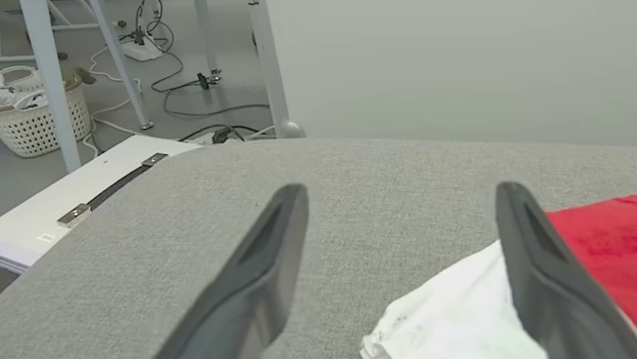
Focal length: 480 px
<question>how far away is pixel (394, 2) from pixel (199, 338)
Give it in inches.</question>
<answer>Around 22.3 inches.</answer>
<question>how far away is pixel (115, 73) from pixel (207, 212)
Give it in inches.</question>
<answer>Around 63.4 inches.</answer>
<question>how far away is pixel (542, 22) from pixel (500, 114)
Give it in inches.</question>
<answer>Around 5.1 inches.</answer>
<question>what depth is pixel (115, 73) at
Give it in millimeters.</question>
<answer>Around 1790 millimeters.</answer>
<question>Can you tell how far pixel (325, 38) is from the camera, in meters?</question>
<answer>Around 0.635 meters.</answer>
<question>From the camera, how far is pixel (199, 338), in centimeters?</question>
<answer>Around 7.2 centimeters.</answer>
